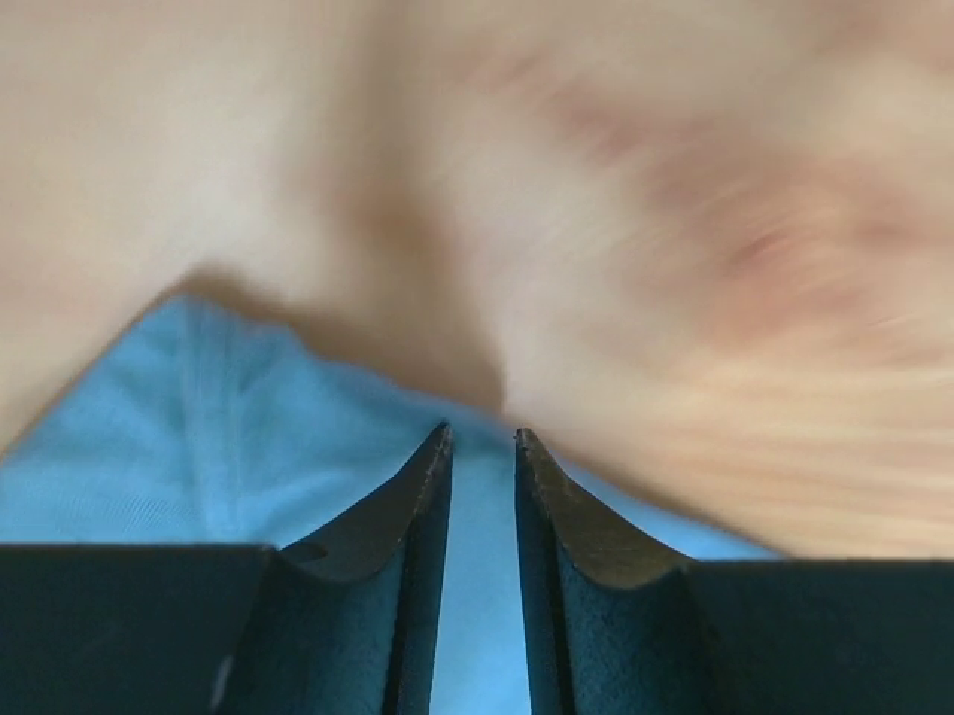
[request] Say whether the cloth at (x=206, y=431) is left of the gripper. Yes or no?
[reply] Yes.
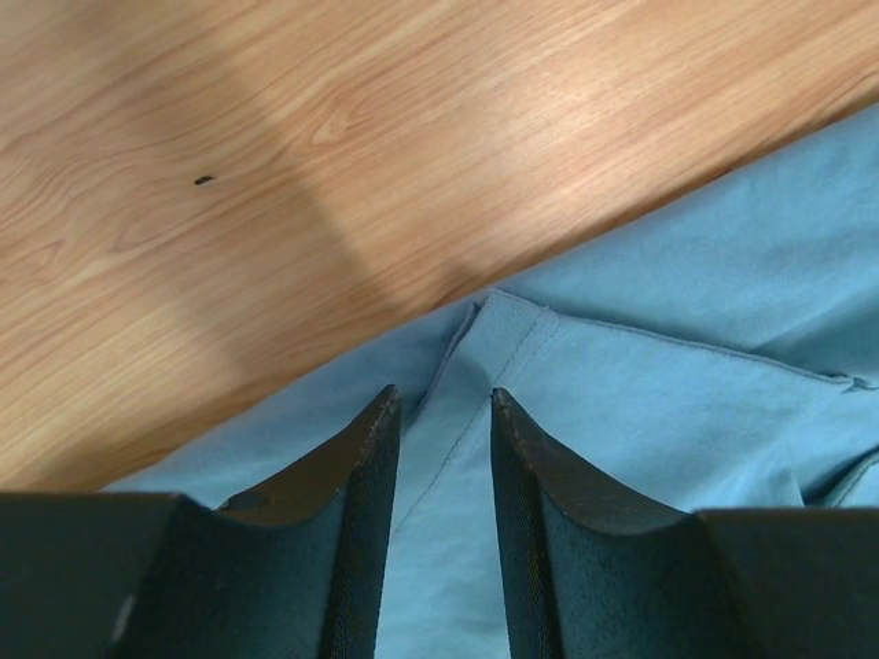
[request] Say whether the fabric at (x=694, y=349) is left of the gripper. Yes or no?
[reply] No.
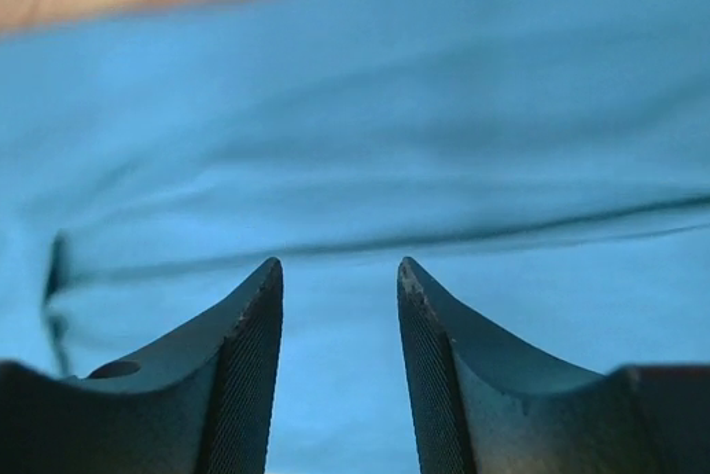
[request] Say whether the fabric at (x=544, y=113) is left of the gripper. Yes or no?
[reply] No.
